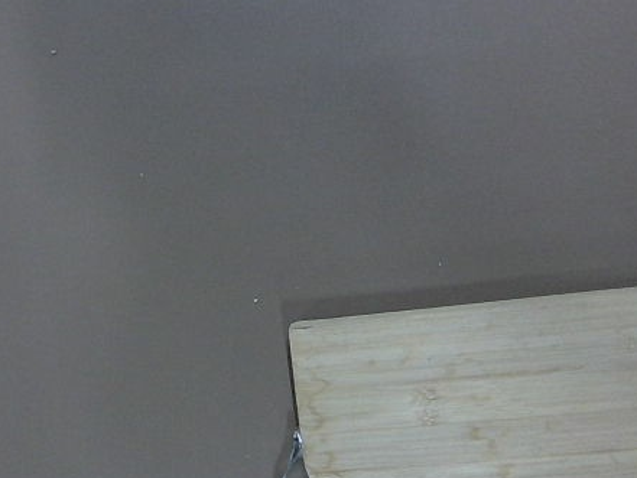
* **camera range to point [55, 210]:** 395 mm
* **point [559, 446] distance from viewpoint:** 378 mm
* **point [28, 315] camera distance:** 398 mm
